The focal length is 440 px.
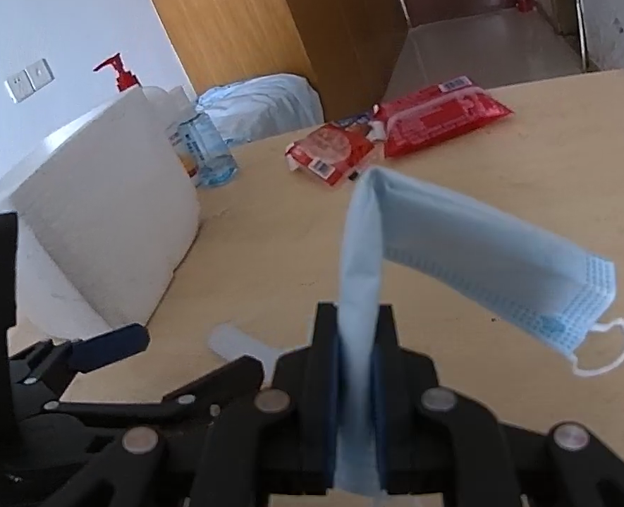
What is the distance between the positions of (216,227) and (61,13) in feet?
4.392

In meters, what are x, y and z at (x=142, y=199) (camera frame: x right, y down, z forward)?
(-0.151, -0.044, 0.361)

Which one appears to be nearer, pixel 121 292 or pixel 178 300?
pixel 121 292

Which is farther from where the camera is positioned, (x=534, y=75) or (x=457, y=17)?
(x=457, y=17)

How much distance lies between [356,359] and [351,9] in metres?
2.456

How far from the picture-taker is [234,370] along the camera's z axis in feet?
0.599

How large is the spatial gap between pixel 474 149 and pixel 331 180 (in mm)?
134

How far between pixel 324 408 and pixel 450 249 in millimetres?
63

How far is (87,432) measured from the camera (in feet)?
0.438

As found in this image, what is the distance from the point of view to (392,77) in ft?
8.808

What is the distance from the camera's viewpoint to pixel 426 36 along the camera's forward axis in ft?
10.413

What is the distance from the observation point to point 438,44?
2.906 m

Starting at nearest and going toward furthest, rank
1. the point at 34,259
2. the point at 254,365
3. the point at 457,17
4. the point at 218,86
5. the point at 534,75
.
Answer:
the point at 254,365 < the point at 34,259 < the point at 218,86 < the point at 534,75 < the point at 457,17

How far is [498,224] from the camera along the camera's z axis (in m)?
0.113

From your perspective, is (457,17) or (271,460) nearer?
(271,460)

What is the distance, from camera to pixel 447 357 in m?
0.222

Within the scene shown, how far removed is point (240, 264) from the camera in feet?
1.198

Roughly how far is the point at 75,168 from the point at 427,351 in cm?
28.1

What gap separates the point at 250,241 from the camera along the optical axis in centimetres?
38.5

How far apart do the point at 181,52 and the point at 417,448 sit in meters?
1.964

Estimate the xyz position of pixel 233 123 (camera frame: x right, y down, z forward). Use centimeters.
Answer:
(-28.2, -44.9, 144.6)

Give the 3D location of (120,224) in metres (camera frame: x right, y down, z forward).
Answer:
(-0.161, -0.021, 0.336)

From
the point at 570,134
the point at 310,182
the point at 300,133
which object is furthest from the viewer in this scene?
the point at 300,133
